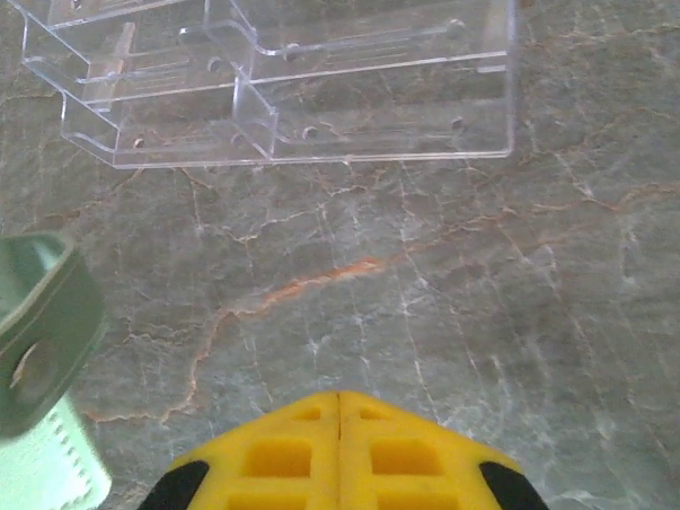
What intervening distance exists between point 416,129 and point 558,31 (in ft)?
0.196

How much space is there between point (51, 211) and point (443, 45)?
22.5 centimetres

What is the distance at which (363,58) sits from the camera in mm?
183

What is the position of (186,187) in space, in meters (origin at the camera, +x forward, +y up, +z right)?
(0.211, 0.032, -0.074)

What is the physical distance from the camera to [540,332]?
0.144 meters

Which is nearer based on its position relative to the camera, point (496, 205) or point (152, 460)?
point (496, 205)

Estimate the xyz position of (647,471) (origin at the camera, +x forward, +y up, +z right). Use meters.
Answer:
(0.128, -0.063, 0.090)

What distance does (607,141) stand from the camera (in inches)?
5.66

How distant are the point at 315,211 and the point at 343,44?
0.241 feet

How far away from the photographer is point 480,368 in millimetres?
150

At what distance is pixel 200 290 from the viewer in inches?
7.86

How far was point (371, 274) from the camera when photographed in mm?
169

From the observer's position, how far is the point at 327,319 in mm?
174

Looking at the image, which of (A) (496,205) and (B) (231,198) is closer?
(A) (496,205)

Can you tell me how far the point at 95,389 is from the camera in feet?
0.708

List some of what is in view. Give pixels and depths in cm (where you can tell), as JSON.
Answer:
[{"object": "bench", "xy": [485, 262], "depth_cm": 15.4}, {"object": "clear acrylic rack", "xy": [282, 72]}]

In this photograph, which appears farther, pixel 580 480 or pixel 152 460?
pixel 152 460

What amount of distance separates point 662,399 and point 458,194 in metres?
0.089
